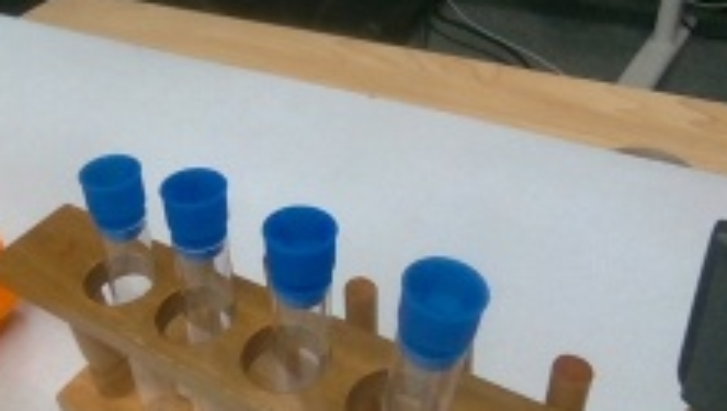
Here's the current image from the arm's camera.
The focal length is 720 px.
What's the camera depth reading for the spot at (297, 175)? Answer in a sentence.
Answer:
From the look of it, the spot at (297, 175) is 0.380m from the camera.
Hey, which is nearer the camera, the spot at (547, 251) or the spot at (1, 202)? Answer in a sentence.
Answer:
Between the spot at (547, 251) and the spot at (1, 202), the one that comes first in depth is the spot at (547, 251).
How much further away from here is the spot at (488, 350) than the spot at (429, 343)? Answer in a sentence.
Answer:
Behind the spot at (429, 343), at a greater camera distance, sits the spot at (488, 350), by 0.146m.
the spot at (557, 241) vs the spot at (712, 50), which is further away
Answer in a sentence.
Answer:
For the spot at (557, 241) versus the spot at (712, 50), the deeper object is the spot at (712, 50).
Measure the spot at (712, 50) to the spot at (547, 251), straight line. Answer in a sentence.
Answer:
The distance from the spot at (712, 50) to the spot at (547, 251) is 1.600m.
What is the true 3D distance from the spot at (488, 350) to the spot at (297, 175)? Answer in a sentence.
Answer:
The distance separating the spot at (488, 350) and the spot at (297, 175) is roughly 0.144m.
